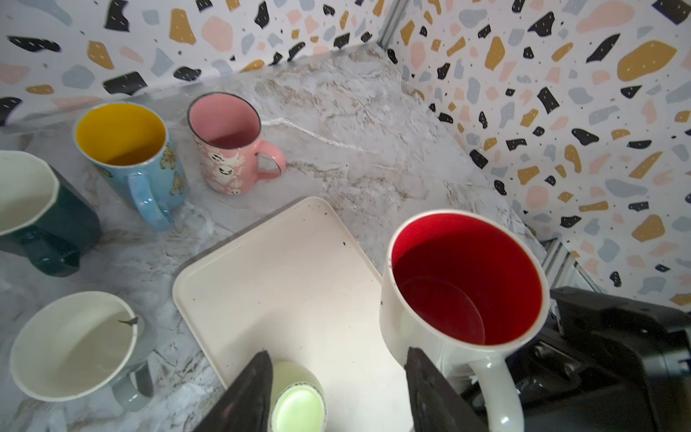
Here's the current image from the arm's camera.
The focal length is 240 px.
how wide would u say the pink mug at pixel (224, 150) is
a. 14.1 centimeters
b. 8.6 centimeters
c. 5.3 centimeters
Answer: b
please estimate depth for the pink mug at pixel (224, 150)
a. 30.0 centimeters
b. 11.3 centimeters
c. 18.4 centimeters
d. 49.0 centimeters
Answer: a
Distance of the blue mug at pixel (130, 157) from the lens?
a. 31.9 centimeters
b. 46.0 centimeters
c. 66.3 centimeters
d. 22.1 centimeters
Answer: a
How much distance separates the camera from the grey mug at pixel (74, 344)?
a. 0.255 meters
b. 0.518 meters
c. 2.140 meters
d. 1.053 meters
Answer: a
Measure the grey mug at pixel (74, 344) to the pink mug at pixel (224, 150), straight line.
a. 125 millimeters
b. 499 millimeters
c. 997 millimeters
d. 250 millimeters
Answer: d
